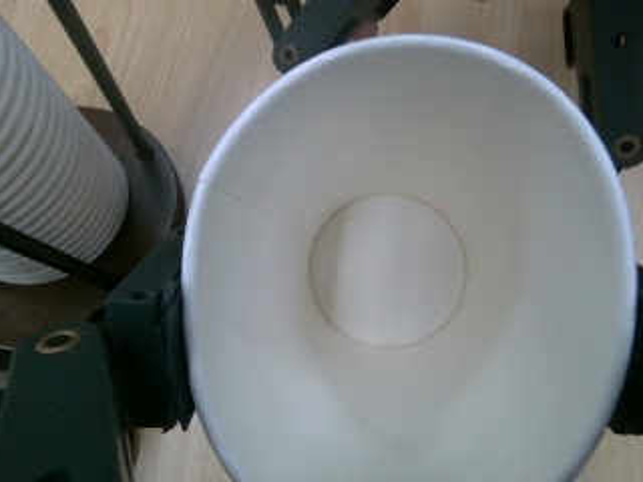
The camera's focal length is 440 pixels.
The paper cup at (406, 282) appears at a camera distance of 0.115 m.
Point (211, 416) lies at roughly 0.070 m from the camera.
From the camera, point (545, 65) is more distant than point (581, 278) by 0.181 m.
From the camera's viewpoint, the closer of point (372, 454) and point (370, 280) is point (372, 454).
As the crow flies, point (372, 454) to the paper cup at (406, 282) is 0.048 m.
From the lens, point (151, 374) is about 0.067 m away.
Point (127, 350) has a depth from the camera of 0.066 m.
